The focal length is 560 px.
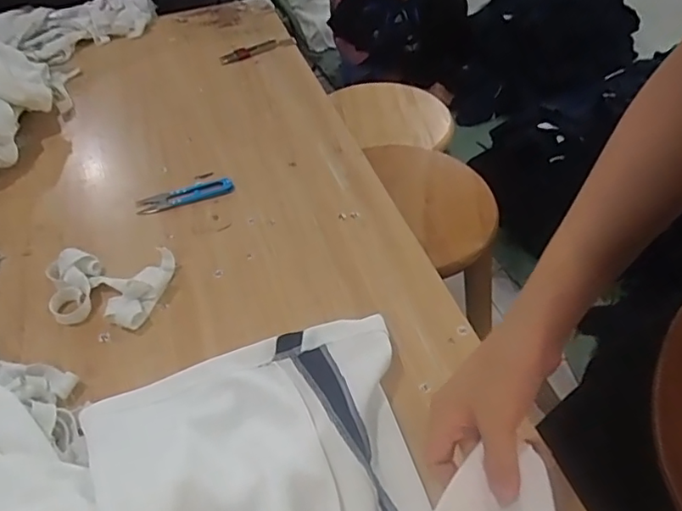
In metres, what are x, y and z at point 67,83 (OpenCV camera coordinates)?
(-0.430, -0.271, 0.860)

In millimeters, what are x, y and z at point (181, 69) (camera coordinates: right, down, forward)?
(-255, -298, 883)

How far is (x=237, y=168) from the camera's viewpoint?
0.709 meters

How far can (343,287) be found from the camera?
23.37 inches

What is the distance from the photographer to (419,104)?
1.164 meters

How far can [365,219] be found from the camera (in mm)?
654

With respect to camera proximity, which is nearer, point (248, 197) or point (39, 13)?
point (248, 197)

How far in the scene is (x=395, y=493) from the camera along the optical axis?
438 millimetres

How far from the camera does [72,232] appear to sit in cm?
63.2

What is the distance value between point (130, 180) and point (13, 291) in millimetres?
196

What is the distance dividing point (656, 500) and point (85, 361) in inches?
23.28

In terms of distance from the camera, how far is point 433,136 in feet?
3.650

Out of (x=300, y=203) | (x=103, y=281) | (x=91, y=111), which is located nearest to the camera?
(x=103, y=281)

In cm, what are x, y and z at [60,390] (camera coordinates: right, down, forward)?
(-25.3, 12.2, 49.0)

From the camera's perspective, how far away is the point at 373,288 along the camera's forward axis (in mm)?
589

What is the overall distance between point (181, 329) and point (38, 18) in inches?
28.15

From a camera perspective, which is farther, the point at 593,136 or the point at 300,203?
the point at 593,136

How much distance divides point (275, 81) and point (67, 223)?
1.278 feet

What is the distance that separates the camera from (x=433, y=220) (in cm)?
78.8

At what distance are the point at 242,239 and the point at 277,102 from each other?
11.33 inches

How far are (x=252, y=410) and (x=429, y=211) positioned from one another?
0.425 metres

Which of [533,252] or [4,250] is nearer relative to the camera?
[4,250]

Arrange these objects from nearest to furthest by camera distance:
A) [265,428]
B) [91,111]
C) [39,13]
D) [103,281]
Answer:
[265,428] < [103,281] < [91,111] < [39,13]
